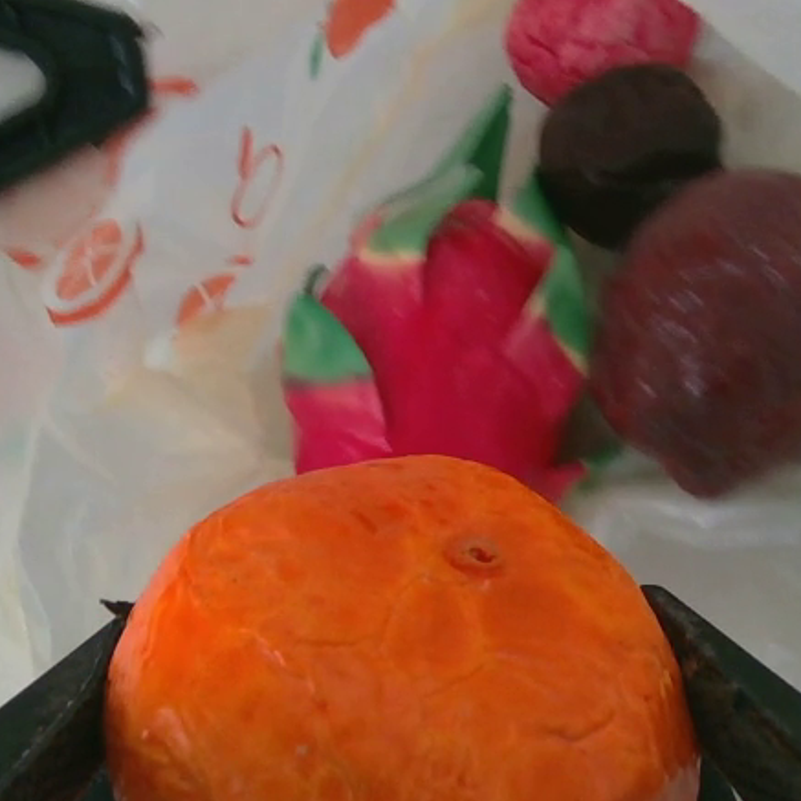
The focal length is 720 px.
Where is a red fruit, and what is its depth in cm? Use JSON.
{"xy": [591, 15], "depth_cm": 25.0}
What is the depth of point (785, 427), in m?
0.160
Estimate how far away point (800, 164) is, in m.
0.240
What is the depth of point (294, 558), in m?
0.073
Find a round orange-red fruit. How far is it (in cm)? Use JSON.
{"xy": [395, 631], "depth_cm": 6.7}
